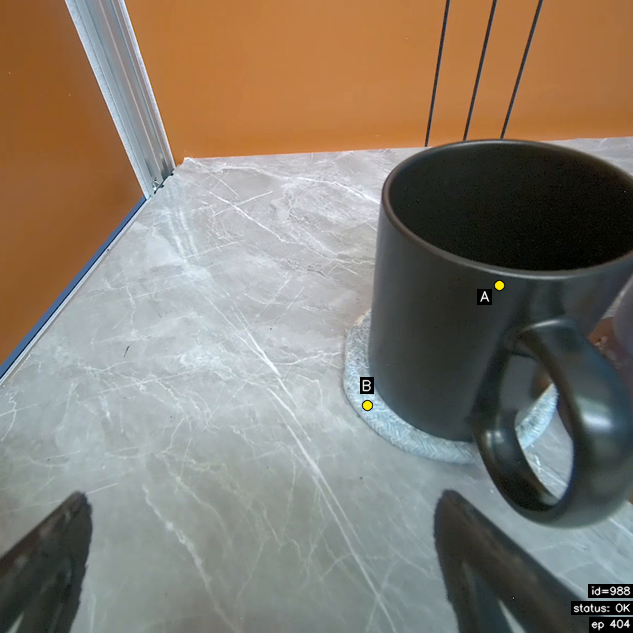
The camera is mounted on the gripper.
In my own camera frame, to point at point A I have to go up.
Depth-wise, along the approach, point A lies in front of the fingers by 0.032 m.
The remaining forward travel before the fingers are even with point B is 0.084 m.
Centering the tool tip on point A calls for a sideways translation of 0.069 m right.
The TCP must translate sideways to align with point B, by 0.056 m right.
